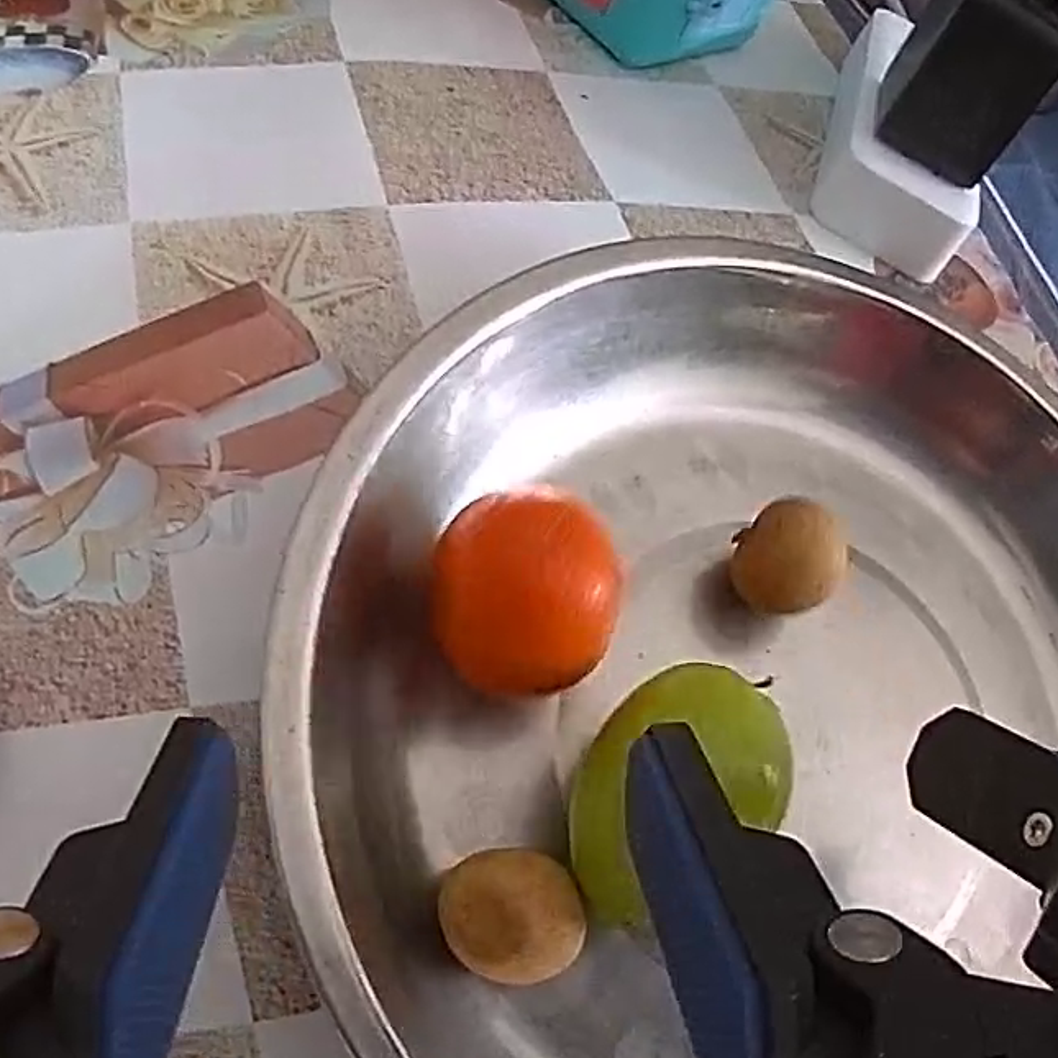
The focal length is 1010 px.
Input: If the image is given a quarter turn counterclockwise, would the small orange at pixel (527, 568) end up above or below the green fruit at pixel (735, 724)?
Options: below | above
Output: below
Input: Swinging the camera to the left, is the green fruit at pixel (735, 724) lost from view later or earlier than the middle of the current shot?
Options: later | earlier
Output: earlier
